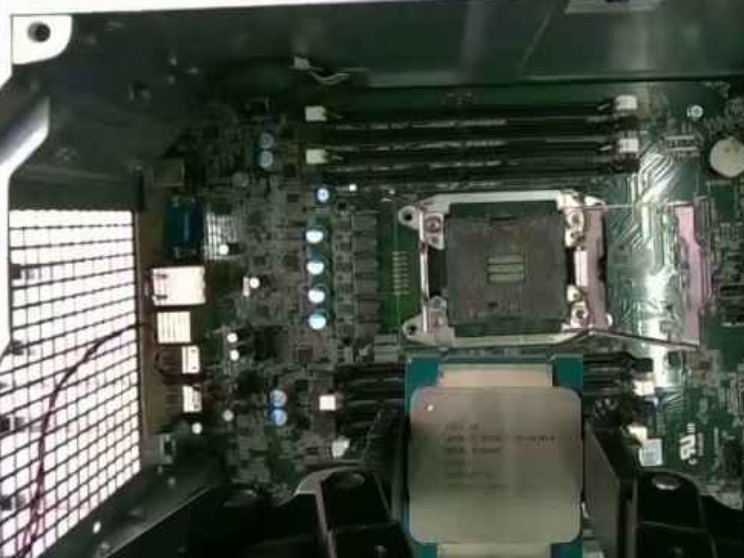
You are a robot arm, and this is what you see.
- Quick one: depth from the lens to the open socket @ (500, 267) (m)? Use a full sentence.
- Looking through the camera, the open socket @ (500, 267) is about 0.300 m away.
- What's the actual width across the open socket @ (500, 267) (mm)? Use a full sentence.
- The open socket @ (500, 267) is roughly 88 mm across.
